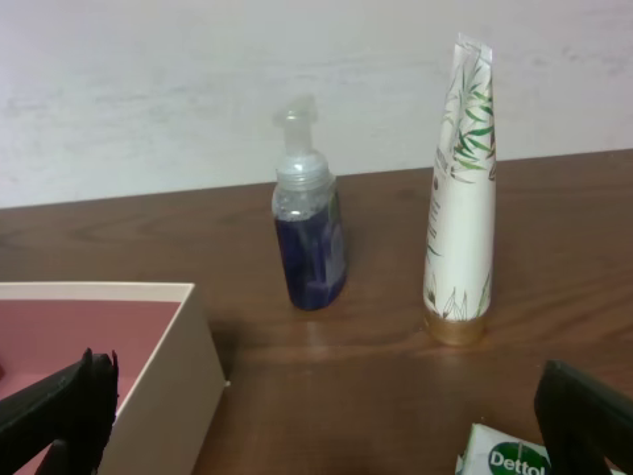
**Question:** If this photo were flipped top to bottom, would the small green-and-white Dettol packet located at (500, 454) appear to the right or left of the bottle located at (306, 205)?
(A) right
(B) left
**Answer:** (A)

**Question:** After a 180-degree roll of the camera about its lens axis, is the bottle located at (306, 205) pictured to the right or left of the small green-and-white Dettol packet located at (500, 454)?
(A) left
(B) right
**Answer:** (B)

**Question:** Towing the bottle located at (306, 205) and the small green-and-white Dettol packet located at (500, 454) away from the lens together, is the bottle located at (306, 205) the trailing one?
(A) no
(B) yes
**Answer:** (A)

